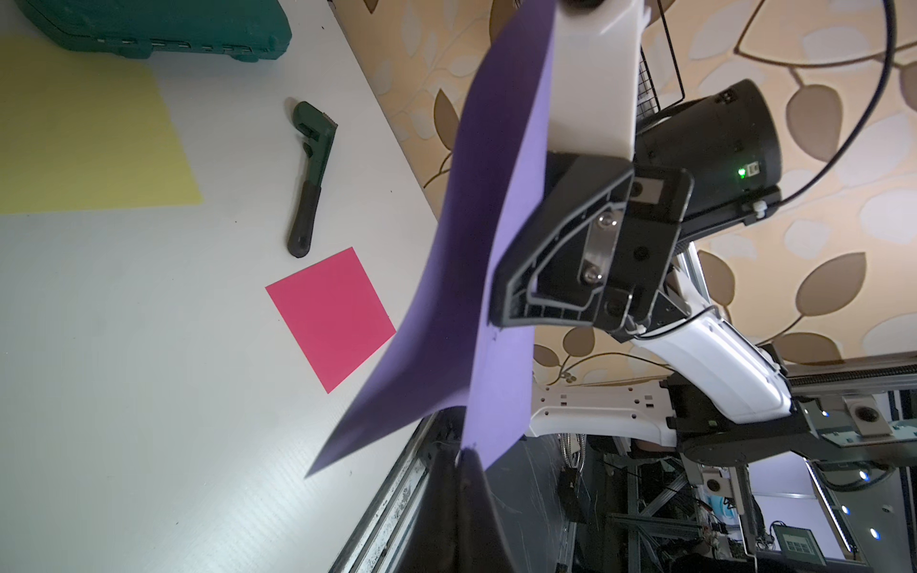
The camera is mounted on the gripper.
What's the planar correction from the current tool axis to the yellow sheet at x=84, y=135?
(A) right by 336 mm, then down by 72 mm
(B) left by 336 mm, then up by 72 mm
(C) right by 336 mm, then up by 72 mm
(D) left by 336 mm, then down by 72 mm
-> B
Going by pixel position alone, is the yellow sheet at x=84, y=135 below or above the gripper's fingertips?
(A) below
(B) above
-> B
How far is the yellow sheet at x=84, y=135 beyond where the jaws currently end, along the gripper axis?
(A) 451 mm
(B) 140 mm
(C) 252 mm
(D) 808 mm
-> C
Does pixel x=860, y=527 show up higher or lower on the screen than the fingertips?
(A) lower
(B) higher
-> A
